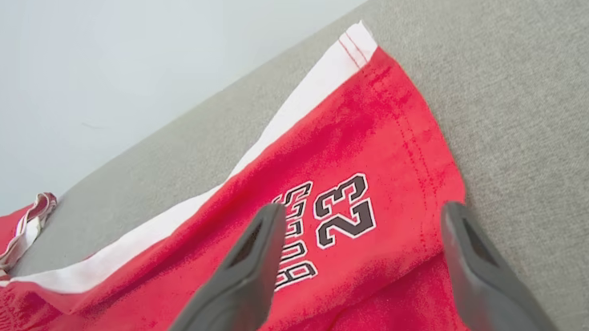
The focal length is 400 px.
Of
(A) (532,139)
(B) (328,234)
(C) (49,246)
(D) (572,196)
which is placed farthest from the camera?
(C) (49,246)

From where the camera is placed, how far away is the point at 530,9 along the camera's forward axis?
20.3 centimetres

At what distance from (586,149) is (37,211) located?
2.022 feet

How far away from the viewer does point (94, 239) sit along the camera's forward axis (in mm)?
379

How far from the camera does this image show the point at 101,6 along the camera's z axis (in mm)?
619

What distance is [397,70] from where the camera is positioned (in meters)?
0.19

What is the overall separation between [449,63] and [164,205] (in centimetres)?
23.5

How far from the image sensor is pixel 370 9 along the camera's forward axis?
35.0 centimetres

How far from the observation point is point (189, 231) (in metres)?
0.23

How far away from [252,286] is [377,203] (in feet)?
0.32

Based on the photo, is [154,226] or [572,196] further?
[154,226]

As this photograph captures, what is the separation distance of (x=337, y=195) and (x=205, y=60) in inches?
20.44

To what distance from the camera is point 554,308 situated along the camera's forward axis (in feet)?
0.38

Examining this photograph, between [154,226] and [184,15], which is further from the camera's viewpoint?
[184,15]

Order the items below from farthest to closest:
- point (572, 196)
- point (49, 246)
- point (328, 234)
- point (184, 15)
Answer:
point (184, 15), point (49, 246), point (328, 234), point (572, 196)

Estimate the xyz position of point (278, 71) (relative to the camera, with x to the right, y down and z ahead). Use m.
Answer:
(-0.014, -0.088, 0.381)

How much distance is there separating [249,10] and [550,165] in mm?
522

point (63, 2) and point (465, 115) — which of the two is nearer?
point (465, 115)

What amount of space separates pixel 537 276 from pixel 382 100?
108mm

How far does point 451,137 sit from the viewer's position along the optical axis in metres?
0.18

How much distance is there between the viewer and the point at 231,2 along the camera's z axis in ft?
1.91

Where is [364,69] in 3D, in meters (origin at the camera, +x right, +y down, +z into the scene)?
(0.035, -0.049, 0.197)

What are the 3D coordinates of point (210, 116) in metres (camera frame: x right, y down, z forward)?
(-0.080, -0.048, 0.407)
